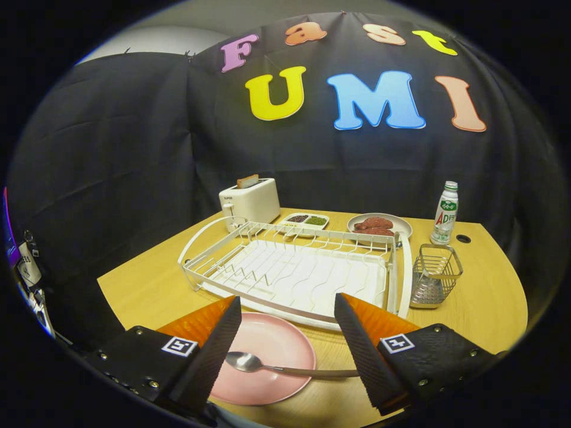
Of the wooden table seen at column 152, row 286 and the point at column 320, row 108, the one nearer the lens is the wooden table seen at column 152, row 286.
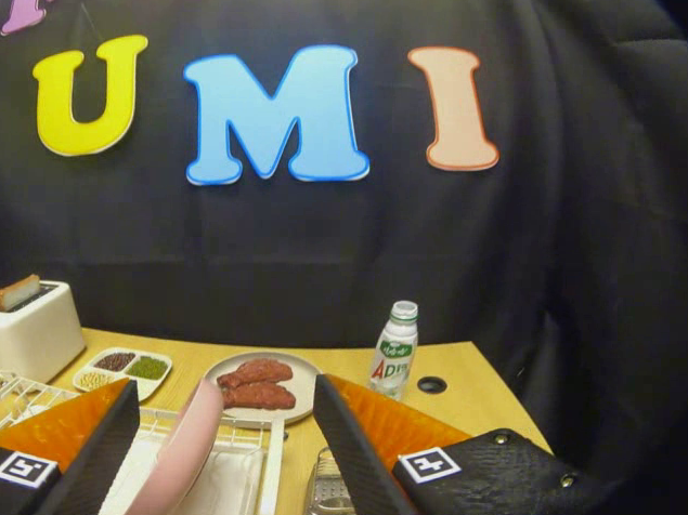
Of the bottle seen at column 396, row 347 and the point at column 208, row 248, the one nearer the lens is the bottle seen at column 396, row 347.
